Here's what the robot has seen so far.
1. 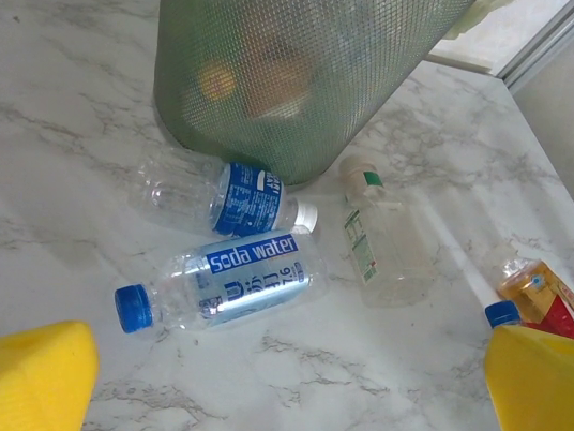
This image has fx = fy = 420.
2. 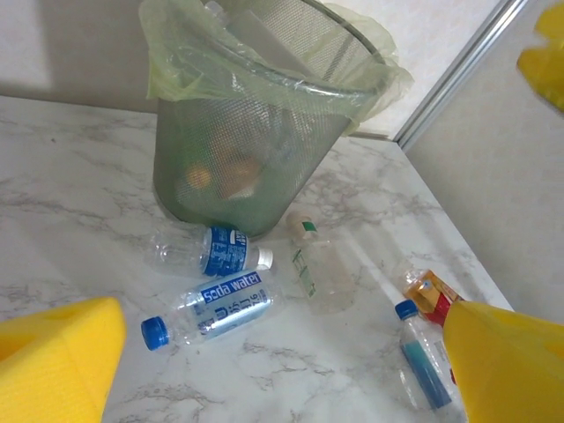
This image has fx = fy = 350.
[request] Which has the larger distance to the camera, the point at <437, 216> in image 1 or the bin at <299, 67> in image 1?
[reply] point at <437, 216> in image 1
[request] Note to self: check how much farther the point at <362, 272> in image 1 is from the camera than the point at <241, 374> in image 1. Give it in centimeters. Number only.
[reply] 6.6
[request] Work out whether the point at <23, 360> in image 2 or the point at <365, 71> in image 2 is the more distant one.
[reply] point at <365, 71> in image 2
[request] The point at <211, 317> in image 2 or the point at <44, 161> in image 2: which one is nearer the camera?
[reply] point at <211, 317> in image 2
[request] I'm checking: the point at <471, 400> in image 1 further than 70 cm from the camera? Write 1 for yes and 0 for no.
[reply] 0
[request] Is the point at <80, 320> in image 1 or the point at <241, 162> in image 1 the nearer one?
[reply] point at <80, 320> in image 1
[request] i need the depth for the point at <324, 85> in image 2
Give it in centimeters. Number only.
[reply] 30.6
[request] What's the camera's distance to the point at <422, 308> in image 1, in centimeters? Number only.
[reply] 43.4
